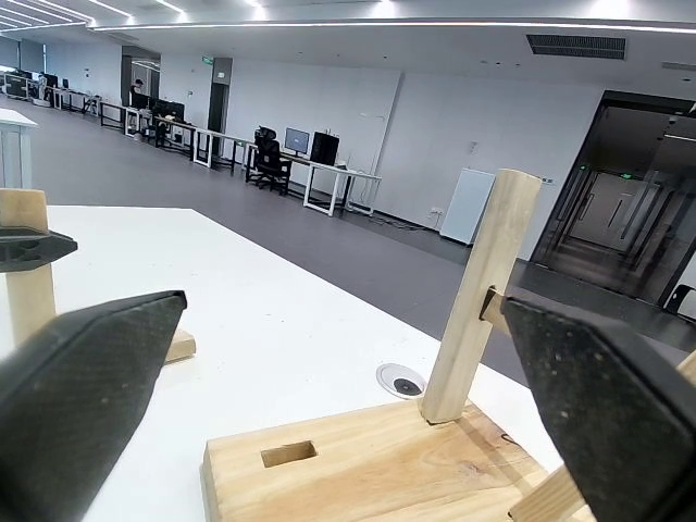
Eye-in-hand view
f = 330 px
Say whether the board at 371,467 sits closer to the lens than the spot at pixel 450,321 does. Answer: Yes
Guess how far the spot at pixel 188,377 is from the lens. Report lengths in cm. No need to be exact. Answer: 28 cm
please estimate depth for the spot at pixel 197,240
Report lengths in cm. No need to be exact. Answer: 60 cm
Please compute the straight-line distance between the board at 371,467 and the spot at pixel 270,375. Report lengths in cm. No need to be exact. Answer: 13 cm
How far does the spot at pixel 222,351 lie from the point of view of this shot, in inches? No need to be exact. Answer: 13 in
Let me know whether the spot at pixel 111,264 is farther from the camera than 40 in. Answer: No
